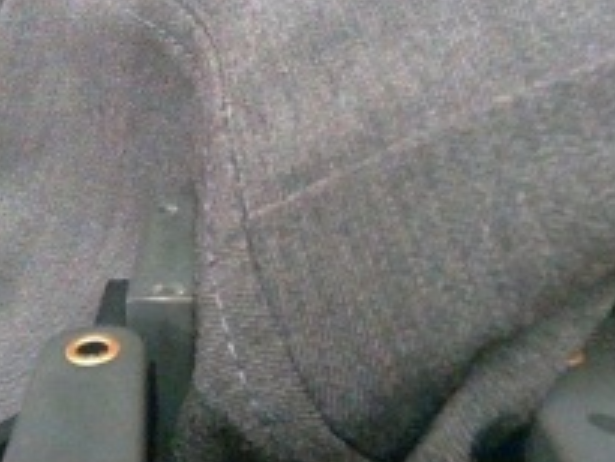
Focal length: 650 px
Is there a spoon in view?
No, there is no spoon in view.

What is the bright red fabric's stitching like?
The fabric is grey rather than bright red, and its visible stitching includes a dashed line of light thread.

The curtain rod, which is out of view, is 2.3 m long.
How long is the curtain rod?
2.3 m

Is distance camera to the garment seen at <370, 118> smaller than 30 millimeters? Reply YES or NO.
NO

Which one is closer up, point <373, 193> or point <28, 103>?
point <373, 193>

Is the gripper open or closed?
The gripper looks open, with its fingers set well apart at the lower left and lower right.

